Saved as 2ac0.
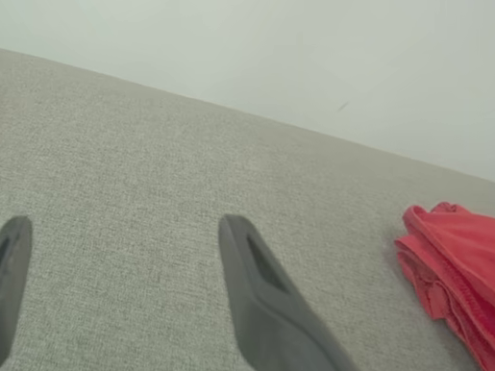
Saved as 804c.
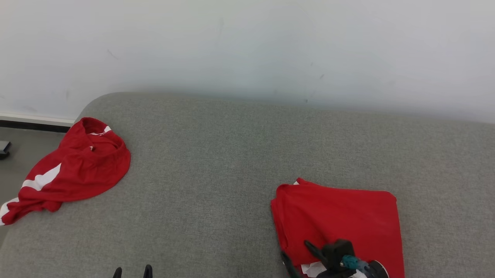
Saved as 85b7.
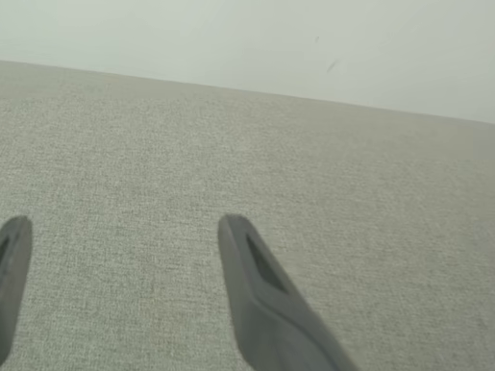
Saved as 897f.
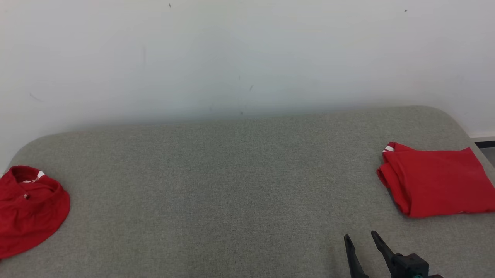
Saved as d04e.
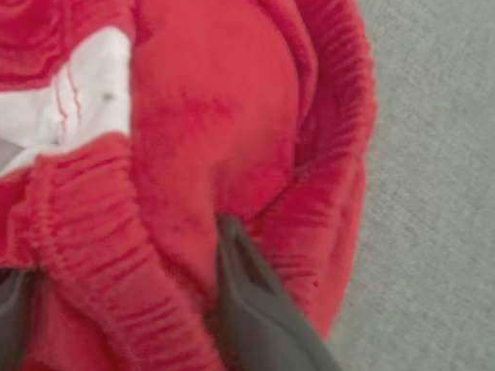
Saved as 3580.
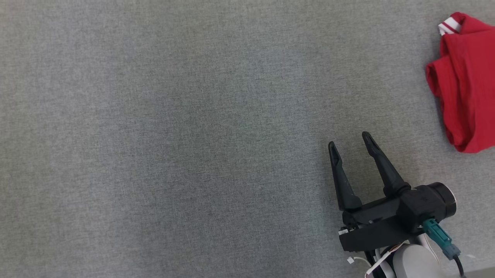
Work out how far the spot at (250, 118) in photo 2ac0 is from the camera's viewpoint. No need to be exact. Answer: 52 cm.
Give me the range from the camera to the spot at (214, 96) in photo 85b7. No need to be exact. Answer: 47 cm.
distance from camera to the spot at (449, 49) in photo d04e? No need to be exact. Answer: 16 cm.
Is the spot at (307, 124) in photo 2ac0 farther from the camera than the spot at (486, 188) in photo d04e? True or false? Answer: True.
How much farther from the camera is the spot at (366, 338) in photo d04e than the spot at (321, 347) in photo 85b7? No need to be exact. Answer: 4 cm.
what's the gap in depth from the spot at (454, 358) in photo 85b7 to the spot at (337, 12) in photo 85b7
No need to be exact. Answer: 42 cm.
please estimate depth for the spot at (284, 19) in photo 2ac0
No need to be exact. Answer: 67 cm.
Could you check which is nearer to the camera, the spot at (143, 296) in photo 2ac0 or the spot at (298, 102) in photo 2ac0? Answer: The spot at (143, 296) in photo 2ac0.
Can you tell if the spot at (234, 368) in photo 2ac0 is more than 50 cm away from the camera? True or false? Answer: False.
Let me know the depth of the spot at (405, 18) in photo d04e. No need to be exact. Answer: 16 cm.
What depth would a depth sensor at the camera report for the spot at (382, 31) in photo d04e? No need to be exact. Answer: 15 cm.
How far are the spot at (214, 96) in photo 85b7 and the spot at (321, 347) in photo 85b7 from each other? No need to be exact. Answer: 41 cm.
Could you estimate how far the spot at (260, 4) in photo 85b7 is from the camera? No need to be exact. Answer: 65 cm.
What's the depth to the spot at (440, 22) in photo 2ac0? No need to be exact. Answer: 71 cm.
